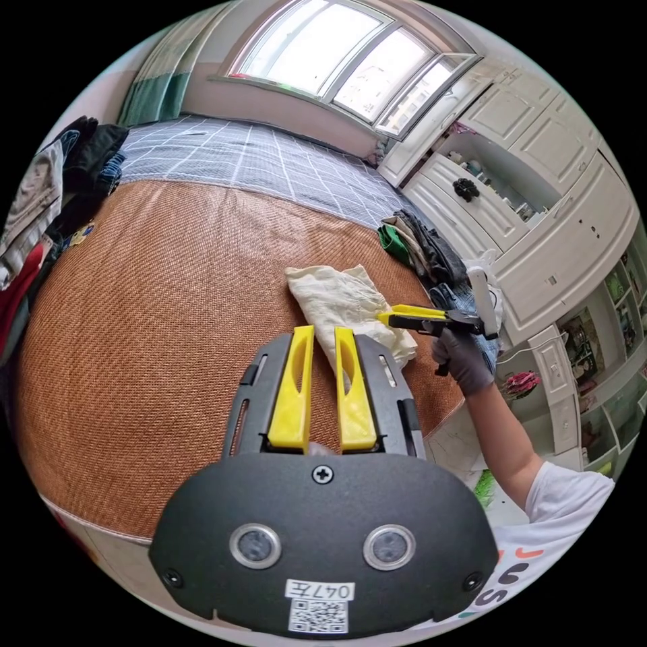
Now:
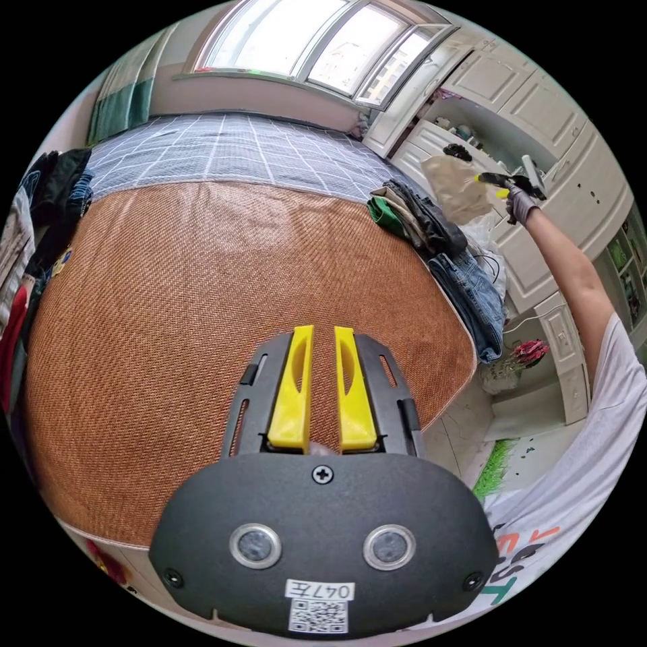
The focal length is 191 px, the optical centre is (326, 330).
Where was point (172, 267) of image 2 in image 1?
[197, 262]
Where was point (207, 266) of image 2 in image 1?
[230, 267]
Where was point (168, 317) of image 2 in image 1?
[189, 308]
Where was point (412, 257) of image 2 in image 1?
[415, 284]
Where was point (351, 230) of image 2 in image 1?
[362, 253]
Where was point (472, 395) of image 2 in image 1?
[462, 424]
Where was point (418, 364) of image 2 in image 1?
[415, 383]
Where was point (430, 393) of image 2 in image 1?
[424, 411]
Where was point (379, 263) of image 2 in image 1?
[384, 287]
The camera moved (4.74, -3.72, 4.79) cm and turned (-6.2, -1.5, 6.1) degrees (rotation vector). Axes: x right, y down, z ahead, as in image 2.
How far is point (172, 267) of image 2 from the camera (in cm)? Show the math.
Same point in image 1: (197, 262)
Lens distortion: too large to triangulate
Estimated depth: about 48.4 cm
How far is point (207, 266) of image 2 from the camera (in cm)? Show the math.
Same point in image 1: (230, 267)
Lens distortion: too large to triangulate
Estimated depth: about 54.5 cm
